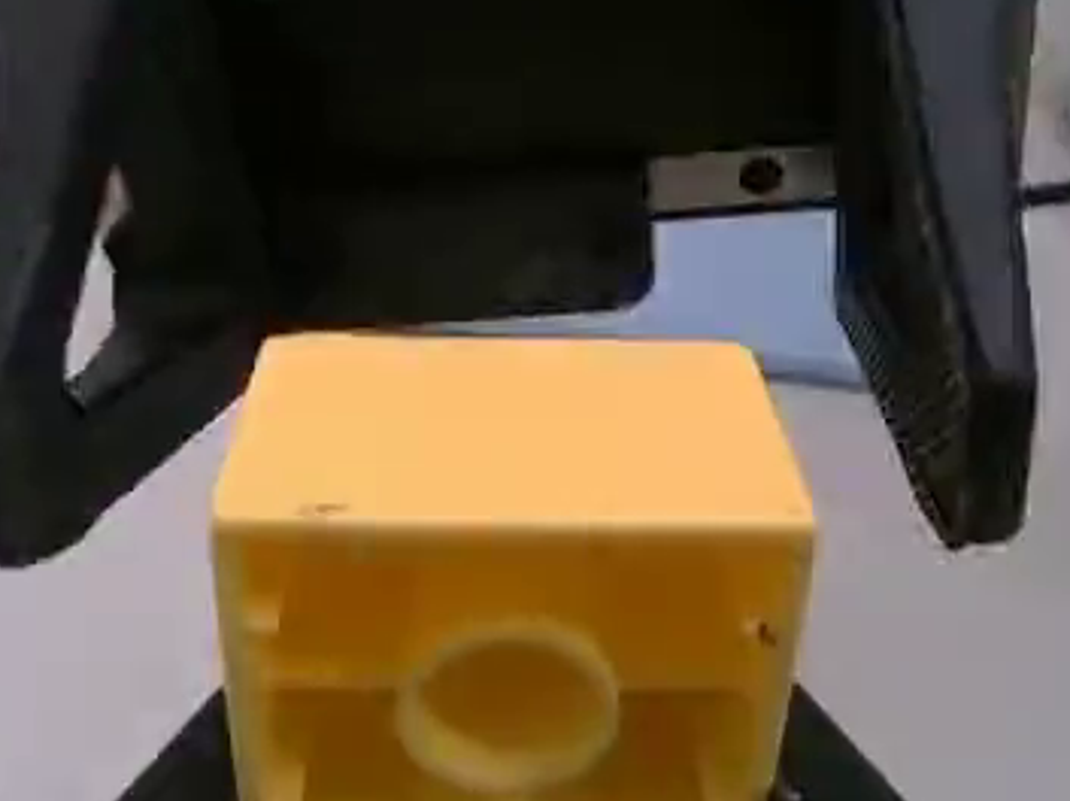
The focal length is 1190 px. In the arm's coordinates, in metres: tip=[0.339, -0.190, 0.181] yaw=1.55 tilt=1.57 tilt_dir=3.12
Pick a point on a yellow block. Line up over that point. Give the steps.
Yellow block: pixel (510, 577)
Where the gripper would land: (504, 714)
Gap right in the picture ~ 0.000 m
Gap up in the picture ~ -0.019 m (as if seen from straight overhead; perspective puts the point's pixel above the landing spot)
Picture right, in the arm's axes = (cos(yaw), sin(yaw)) = (cos(1.55), sin(1.55)) = (0.021, 1.000)
Picture up, in the arm's axes = (-sin(yaw), cos(yaw)) = (-1.000, 0.021)
Move = gap right * picture right + gap up * picture up = 0.000 * (0.021, 1.000) + (-0.019) * (-1.000, 0.021) = (0.019, 0.000) m
New position = tip + move = (0.339, -0.190) + (0.019, 0.000) = (0.358, -0.190) m
Length of the move = sqrt(0.019**2 + 0.000**2) = 0.019 m
Already lined up (within 0.02 m)? 0.019 < 0.02, so yes
